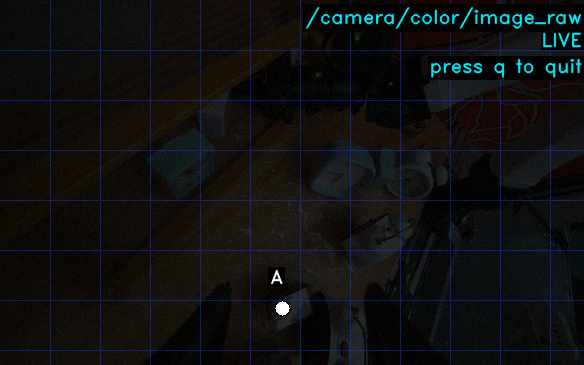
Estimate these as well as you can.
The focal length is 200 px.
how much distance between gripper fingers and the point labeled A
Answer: 15.3 centimeters
